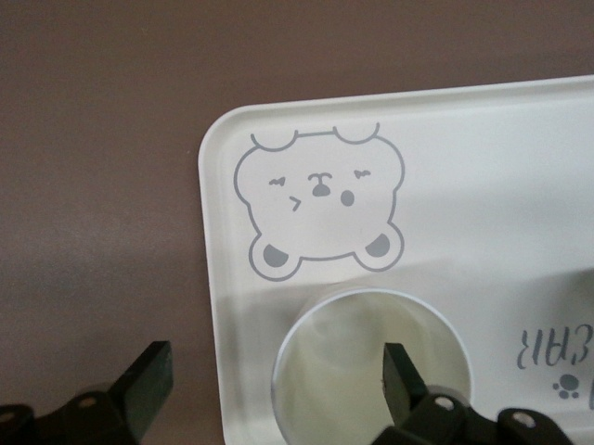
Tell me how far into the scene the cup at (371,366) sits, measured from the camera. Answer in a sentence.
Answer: That's 21.6 cm.
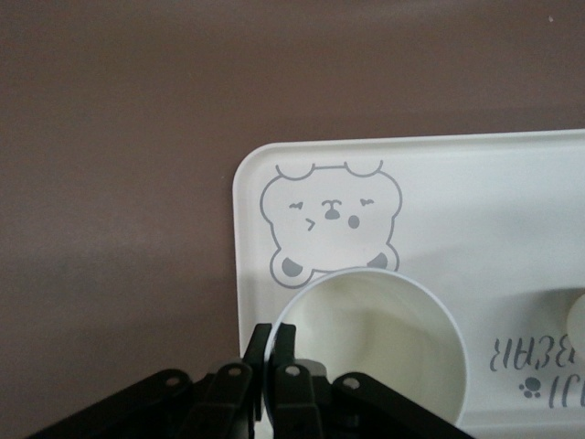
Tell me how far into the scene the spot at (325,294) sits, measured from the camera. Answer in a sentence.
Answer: That's 22.4 cm.
